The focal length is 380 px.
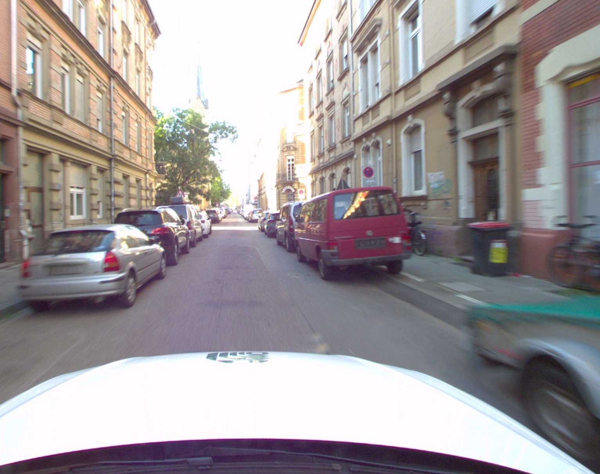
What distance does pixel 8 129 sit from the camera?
8930mm

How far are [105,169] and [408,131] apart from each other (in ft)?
44.5

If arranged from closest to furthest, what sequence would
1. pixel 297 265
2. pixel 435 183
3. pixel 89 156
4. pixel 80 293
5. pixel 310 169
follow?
pixel 80 293 < pixel 297 265 < pixel 435 183 < pixel 89 156 < pixel 310 169

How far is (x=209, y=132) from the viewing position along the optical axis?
128 ft

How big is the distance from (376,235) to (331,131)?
16138 mm

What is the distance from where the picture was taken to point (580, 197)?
7.97 m

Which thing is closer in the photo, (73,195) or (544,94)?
(544,94)

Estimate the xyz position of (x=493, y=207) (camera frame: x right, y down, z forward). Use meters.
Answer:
(4.42, -0.74, 9.94)

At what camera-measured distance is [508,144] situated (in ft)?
28.6

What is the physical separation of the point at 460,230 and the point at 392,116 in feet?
17.3

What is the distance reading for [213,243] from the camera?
16.9 m

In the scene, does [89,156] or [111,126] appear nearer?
[89,156]

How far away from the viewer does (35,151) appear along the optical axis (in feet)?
35.8

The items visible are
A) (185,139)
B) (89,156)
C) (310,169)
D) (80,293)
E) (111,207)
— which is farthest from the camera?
(185,139)

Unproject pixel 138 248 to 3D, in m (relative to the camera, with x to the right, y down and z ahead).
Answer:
(-2.74, 0.20, 6.03)

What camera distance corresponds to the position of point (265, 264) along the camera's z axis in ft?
35.0

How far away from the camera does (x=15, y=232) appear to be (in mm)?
9453

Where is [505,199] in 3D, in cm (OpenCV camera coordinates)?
(420, -81, 891)

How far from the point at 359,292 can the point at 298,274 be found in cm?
207

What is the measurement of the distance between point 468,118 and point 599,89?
312 centimetres

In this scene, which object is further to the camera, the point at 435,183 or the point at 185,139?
the point at 185,139

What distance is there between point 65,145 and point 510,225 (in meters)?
13.7

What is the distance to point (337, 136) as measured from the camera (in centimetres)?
2143
